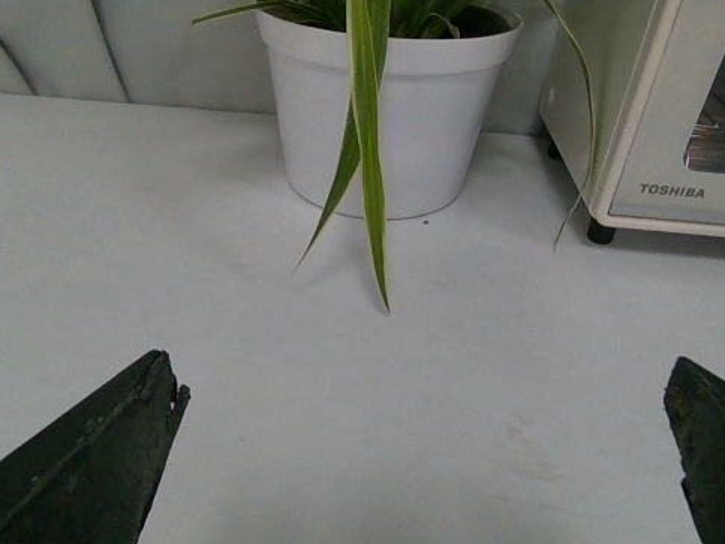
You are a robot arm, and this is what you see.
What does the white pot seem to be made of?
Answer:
The white pot seems to be made of plastic.
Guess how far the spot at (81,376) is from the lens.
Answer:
About 11.1 inches.
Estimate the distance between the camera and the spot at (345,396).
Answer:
About 11.1 inches.
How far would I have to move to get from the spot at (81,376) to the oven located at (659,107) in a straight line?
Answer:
About 13.1 inches.
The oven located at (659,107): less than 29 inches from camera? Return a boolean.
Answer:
True
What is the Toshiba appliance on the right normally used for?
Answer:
It looks like an oven or microwave, which is normally used for heating or cooking food.
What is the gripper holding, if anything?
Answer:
Nothing, it's empty.
